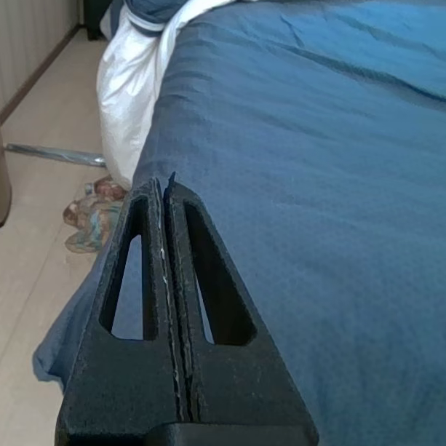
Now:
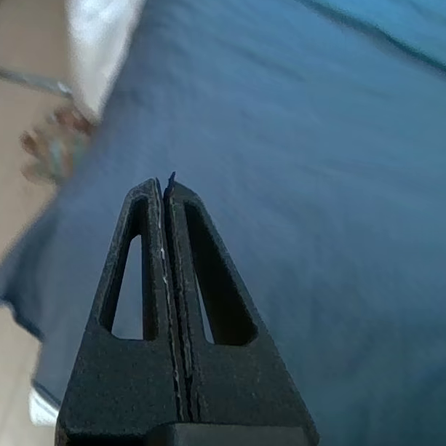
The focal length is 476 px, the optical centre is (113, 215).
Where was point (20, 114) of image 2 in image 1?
[59, 189]
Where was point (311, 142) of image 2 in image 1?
[337, 195]
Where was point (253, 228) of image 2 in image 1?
[286, 286]
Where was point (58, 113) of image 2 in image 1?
[95, 184]
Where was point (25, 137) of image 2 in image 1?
[65, 210]
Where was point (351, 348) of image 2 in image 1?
[405, 403]
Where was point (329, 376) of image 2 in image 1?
[386, 435]
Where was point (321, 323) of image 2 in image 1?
[369, 378]
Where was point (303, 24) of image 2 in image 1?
[318, 81]
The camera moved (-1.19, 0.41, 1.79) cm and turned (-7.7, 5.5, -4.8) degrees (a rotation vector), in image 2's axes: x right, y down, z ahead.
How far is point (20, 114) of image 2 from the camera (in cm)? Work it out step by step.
In image 1: (59, 189)
Lens distortion: small
Without the rotation = (59, 189) rotated by (7.7, -5.5, 4.8) degrees = (16, 116)
Shift in x = 16 - 20 = -4 px, too small to triangulate
Depth ≈ 110.7 cm
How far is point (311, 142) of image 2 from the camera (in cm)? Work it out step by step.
In image 1: (337, 195)
Lens distortion: small
Without the rotation = (337, 195) rotated by (7.7, -5.5, 4.8) degrees = (289, 149)
Shift in x = 289 - 311 = -22 px
Pixels from centre = 289 - 113 = 176 px
Depth = (focal length × move right - pixels from centre × move ahead) / shift = (476 × (-1.19) - 176 × 1.79) / (-22) = (-566.44 - 315.04) / (-22) = -881.48 / (-22) = 40.1 cm
